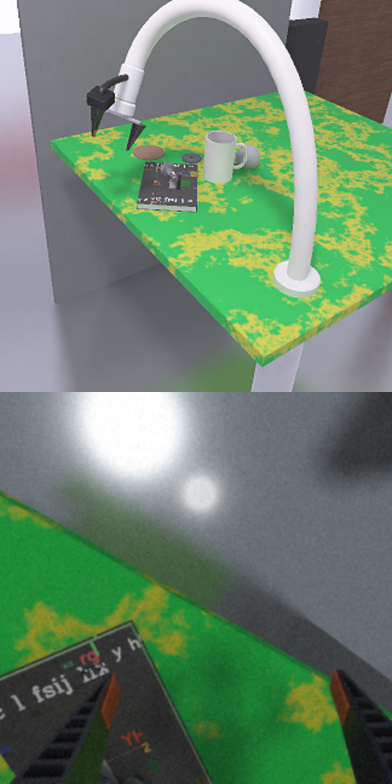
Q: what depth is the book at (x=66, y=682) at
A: 28.1 centimeters
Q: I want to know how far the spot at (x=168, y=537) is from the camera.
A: 102.0 centimeters
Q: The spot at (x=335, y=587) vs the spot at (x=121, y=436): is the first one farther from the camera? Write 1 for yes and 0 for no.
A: 1
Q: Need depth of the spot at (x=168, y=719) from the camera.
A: 29.7 centimeters
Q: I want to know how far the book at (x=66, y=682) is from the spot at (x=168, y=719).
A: 9.1 centimeters
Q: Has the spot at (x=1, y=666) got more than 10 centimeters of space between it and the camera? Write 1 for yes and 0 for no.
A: 1
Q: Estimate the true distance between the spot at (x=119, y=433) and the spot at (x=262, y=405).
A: 41.0 centimeters
